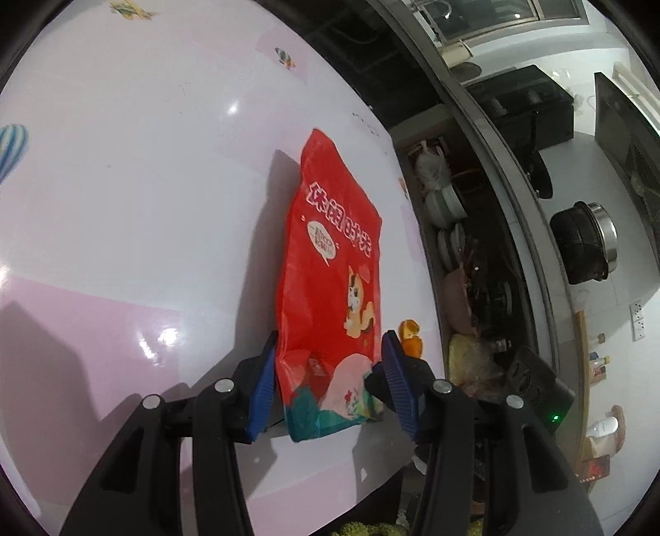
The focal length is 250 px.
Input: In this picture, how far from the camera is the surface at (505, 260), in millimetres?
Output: The surface at (505, 260) sits about 910 mm away.
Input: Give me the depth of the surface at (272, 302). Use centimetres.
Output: About 14.6 cm from the camera.
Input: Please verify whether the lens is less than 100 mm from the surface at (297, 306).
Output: No
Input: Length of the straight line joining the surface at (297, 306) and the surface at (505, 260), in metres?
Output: They're about 1.112 m apart.
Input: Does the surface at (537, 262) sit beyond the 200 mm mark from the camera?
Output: Yes
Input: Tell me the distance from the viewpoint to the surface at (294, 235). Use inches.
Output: I'd estimate 5.3 in.
